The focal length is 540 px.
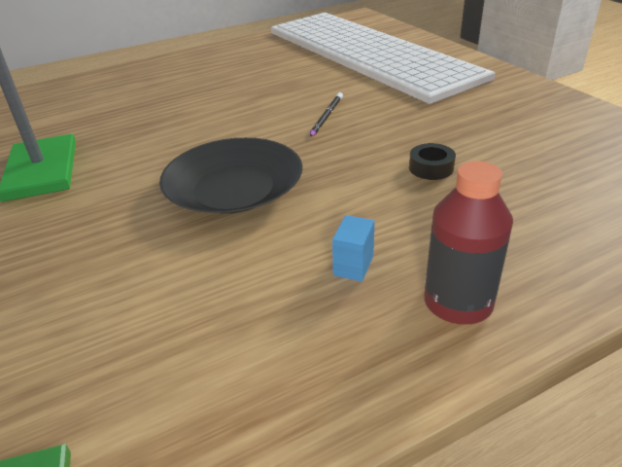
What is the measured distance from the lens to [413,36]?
1.003 m

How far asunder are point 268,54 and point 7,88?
1.570ft

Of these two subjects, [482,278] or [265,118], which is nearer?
[482,278]

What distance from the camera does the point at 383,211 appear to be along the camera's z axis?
0.575 m

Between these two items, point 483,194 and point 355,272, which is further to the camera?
point 355,272

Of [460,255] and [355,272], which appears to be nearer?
[460,255]

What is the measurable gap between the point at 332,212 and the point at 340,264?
0.340 ft

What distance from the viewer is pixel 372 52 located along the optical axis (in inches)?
35.58

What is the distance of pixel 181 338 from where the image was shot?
446mm

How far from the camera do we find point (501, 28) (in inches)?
98.41

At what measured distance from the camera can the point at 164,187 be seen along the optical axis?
59.1 cm

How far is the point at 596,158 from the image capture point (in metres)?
0.638

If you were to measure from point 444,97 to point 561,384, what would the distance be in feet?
2.389

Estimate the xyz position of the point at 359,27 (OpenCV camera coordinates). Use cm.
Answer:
(8.8, -37.9, 100.8)

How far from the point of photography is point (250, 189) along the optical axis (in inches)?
24.17

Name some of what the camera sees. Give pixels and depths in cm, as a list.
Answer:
- plate [230, 175]: 63.9 cm
- bottle [467, 246]: 39.8 cm
- pen [326, 114]: 74.7 cm
- keyboard [384, 57]: 87.9 cm

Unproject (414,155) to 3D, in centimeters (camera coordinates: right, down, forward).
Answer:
(11.8, -8.9, 62.6)

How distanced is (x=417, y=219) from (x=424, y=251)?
0.169 ft
